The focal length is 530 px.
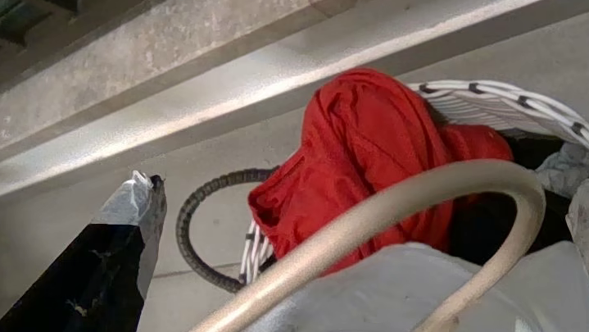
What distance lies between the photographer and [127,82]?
744 mm

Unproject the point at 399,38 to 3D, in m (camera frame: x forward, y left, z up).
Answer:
(0.712, -0.139, 0.168)

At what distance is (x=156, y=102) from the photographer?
0.84 m

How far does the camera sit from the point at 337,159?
392mm

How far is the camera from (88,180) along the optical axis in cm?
123.7

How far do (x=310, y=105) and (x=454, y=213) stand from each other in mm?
139

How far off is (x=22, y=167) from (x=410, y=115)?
985 mm

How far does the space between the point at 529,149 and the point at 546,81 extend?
10.81 inches

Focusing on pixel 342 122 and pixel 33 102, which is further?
pixel 33 102

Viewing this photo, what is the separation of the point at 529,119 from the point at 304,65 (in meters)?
0.41

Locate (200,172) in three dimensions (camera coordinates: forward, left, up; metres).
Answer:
(1.027, 0.179, -0.015)

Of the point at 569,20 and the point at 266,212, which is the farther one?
the point at 569,20

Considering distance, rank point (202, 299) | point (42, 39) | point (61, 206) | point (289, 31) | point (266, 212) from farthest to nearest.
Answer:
point (61, 206)
point (202, 299)
point (42, 39)
point (289, 31)
point (266, 212)

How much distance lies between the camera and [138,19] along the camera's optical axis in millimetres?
733

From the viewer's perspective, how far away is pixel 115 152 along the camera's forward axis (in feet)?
3.56

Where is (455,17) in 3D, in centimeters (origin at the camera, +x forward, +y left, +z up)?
(67.4, -20.2, 18.6)

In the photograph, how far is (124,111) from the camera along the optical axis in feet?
2.83

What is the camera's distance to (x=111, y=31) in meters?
0.77

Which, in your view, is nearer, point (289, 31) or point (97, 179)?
point (289, 31)

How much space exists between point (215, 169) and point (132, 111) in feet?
0.65

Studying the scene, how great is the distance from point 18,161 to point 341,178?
0.88 meters

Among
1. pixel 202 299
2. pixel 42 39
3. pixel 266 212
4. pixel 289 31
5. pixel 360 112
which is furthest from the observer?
pixel 202 299

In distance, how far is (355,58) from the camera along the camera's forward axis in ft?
2.46
